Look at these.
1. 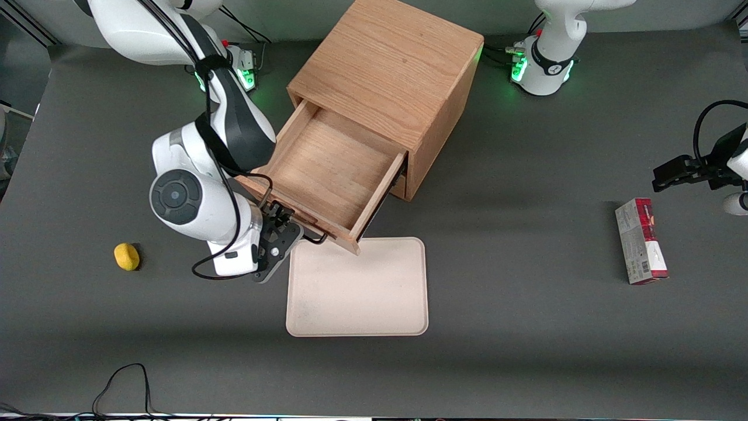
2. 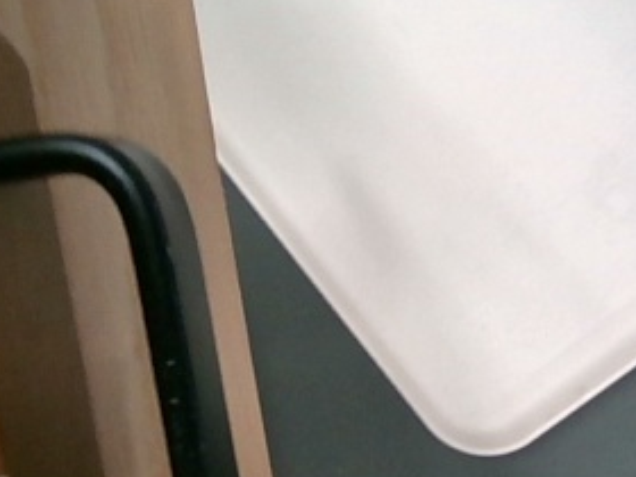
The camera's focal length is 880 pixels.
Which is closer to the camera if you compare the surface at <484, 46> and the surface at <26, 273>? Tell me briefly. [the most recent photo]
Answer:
The surface at <26, 273> is the nearer one.
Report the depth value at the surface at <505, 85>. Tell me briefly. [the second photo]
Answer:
I'd say 15.4 in.
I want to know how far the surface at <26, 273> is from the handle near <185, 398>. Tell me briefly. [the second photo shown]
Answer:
My estimate is 1.5 in.
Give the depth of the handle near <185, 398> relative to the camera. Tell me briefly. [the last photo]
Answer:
Around 6.0 in.
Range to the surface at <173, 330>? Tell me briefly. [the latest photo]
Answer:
6.0 in.
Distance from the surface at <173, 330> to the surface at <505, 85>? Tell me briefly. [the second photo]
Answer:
roughly 10.8 in
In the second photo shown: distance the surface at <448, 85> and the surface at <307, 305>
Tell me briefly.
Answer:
They're about 4.9 in apart.
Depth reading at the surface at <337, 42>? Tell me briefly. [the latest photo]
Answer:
16.3 in from the camera.
